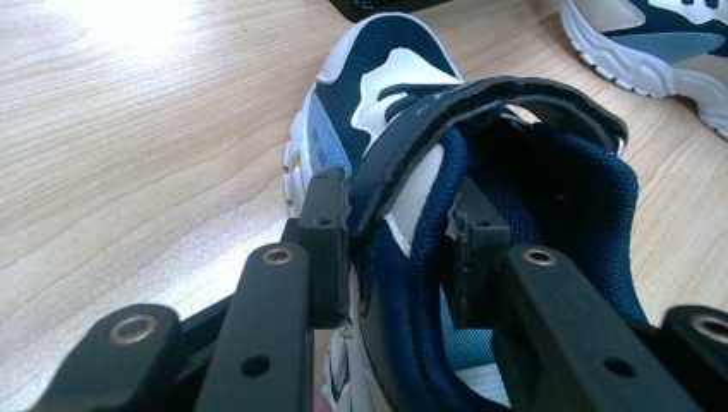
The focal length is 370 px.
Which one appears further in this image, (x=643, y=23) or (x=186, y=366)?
(x=643, y=23)

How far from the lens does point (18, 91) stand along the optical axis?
164mm

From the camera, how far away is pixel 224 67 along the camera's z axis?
20.0 centimetres

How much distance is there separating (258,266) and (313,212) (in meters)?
0.02

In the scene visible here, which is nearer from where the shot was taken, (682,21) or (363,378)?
(363,378)

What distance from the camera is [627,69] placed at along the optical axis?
283mm

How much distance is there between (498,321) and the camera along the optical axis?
7.6 centimetres

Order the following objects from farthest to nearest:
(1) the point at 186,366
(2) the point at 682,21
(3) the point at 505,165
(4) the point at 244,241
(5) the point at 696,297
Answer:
1. (2) the point at 682,21
2. (5) the point at 696,297
3. (4) the point at 244,241
4. (3) the point at 505,165
5. (1) the point at 186,366

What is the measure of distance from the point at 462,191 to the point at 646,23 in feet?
0.91

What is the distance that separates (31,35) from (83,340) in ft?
0.66

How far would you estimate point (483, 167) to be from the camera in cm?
10.8

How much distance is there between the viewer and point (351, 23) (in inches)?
9.65

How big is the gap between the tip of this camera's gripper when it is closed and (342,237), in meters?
0.03

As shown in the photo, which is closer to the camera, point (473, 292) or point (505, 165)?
point (473, 292)

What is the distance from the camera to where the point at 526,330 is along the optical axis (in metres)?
0.06

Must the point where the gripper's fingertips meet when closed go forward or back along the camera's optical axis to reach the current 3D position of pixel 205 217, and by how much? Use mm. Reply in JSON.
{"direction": "forward", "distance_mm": 51}

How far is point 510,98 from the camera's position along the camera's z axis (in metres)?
0.08

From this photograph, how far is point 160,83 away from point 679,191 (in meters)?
0.33

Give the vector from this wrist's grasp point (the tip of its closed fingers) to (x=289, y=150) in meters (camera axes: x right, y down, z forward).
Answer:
(-0.040, -0.022, 0.068)

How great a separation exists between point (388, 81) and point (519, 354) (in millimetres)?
107

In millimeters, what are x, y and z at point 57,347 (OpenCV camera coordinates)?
(-103, 48, 124)

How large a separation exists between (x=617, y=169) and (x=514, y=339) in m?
0.05

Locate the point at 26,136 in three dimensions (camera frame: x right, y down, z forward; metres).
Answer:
(-0.142, -0.029, 0.155)

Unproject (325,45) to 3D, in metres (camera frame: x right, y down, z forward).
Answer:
(-0.024, -0.099, 0.229)

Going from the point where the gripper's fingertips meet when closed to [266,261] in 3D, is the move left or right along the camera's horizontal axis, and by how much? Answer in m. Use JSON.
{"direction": "left", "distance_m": 0.024}

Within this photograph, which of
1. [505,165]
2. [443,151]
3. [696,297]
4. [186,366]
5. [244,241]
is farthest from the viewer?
[696,297]

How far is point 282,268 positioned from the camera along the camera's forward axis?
2.81 inches
